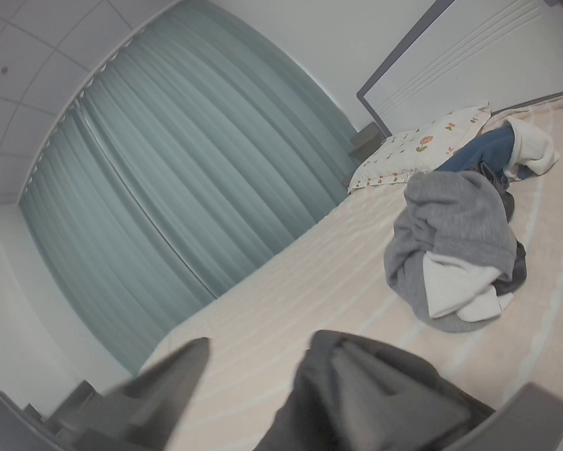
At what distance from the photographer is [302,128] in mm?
1380

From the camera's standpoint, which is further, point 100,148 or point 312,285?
point 100,148

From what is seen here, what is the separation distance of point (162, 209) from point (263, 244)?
840mm

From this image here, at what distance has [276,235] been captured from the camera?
1.423m

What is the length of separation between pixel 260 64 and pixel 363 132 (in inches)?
37.75

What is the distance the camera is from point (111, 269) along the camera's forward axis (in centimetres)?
133.3

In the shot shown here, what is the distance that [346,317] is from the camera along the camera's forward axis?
328 mm

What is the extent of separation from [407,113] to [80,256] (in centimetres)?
282.4

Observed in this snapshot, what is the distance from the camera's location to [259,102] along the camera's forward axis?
1326mm

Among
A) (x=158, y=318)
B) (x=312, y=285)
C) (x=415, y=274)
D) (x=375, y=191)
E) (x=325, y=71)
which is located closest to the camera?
(x=415, y=274)

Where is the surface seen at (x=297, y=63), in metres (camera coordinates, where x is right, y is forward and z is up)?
(0.163, 1.291, 1.289)

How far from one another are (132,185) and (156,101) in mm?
728

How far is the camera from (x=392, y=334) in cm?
23.3

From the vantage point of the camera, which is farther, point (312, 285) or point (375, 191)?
point (375, 191)

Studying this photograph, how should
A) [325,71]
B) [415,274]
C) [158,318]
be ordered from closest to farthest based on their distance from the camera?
1. [415,274]
2. [325,71]
3. [158,318]

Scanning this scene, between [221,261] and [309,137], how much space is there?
115.8 cm

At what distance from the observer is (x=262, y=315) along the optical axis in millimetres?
549

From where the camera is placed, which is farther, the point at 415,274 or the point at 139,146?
the point at 139,146

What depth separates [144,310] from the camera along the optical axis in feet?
4.588

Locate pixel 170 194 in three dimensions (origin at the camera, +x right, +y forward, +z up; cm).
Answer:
(-84.3, 132.6, 24.6)

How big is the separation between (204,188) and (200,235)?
0.358m

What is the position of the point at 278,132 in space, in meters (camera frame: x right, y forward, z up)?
(-0.013, 1.359, 0.687)

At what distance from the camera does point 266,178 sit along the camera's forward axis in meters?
1.378
